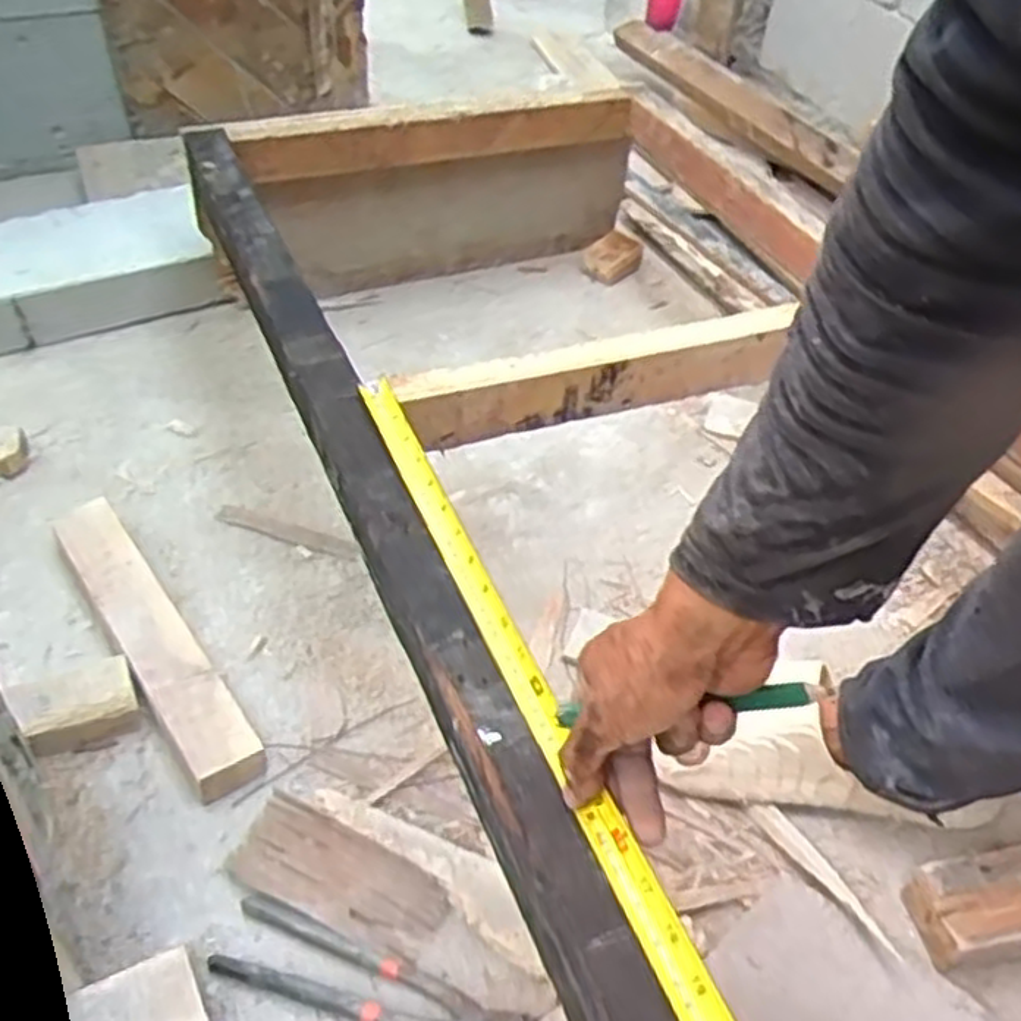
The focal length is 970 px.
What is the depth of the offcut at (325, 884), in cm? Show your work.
Endpoints: (249, 828), (443, 925)
Actual size ≈ 16.4 cm
Apparent size = sqrt((443 - 249)^2 + (925 - 828)^2) = 217 px
Depth = focal length * actual size / apparent size = 970 * 16.4 / 217 = 73.3 cm
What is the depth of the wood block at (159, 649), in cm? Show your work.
Endpoints: (80, 506), (239, 787)
Actual size ≈ 29.2 cm
Apparent size = sqrt((239 - 80)^2 + (787 - 506)^2) = 323 px
Depth = focal length * actual size / apparent size = 970 * 29.2 / 323 = 87.7 cm
